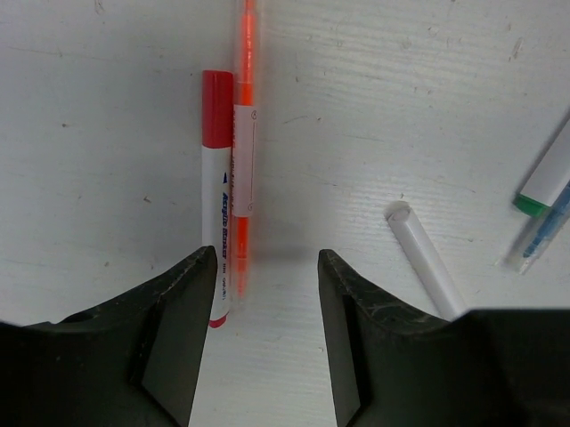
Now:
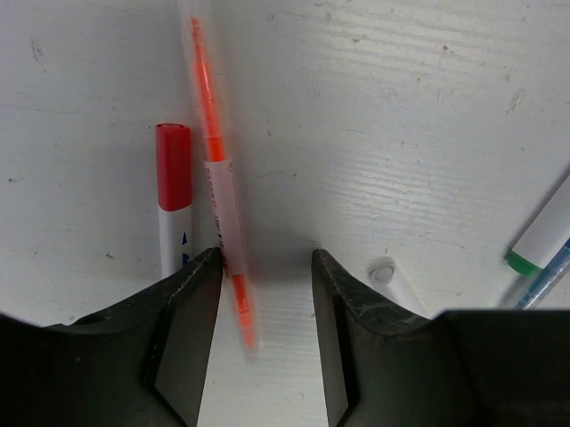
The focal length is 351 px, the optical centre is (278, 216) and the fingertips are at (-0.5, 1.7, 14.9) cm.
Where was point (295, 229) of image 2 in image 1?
[317, 172]
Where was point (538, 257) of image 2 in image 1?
[545, 196]
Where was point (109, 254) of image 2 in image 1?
[146, 198]
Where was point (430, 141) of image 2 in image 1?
[441, 88]
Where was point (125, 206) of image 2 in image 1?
[166, 149]
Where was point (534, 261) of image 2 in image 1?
[542, 200]
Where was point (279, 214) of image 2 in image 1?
[303, 158]
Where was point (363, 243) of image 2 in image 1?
[381, 186]
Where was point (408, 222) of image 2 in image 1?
[422, 167]
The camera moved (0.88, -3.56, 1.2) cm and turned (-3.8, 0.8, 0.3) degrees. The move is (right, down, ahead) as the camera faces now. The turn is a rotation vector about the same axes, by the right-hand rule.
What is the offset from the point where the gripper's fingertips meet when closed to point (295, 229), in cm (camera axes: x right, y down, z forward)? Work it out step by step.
Match in image 1: (317, 172)
Lens distortion: small
With the camera's turn undone = (317, 172) rotated by (3.8, -0.8, -0.3) degrees = (312, 148)
Disparity in y = 148 - 229 = -81 px
Pixels from centre = 148 - 216 = -68 px
Depth = (focal length * move down - pixels from centre * move ahead) / disparity = (351 * (-3.56) - (-68) * 1.2) / (-81) = (-1249.56 - (-81.6)) / (-81) = -1167.96 / (-81) = 14.4 cm
Right of the camera = (x - centre x) * depth / focal length = (295 - 278) * 14.4 / 351 = 0.7 cm
Down from the camera = (y - centre y) * depth / focal length = (229 - 216) * 14.4 / 351 = 0.5 cm
From the fingertips = (right, down, depth) - fingertips = (0.7, 0.5, 14.4) - (-0.5, 1.7, 14.9) = (1.2, -1.2, -0.5) cm
Between the fingers? maybe
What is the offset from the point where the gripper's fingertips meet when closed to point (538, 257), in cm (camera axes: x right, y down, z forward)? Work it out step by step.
Match in image 1: (545, 196)
Lens distortion: small
With the camera's turn undone = (545, 196) rotated by (3.8, -0.8, -0.3) degrees = (539, 171)
Disparity in y = 171 - 257 = -86 px
Pixels from centre = 171 - 216 = -45 px
Depth = (focal length * move down - pixels from centre * move ahead) / disparity = (351 * (-3.56) - (-45) * 1.2) / (-86) = (-1249.56 - (-54)) / (-86) = -1195.56 / (-86) = 13.9 cm
Right of the camera = (x - centre x) * depth / focal length = (538 - 278) * 13.9 / 351 = 10.3 cm
Down from the camera = (y - centre y) * depth / focal length = (257 - 216) * 13.9 / 351 = 1.6 cm
From the fingertips = (right, down, depth) - fingertips = (10.3, 1.6, 13.9) - (-0.5, 1.7, 14.9) = (10.8, -0.1, -1.0) cm
Between the fingers? no
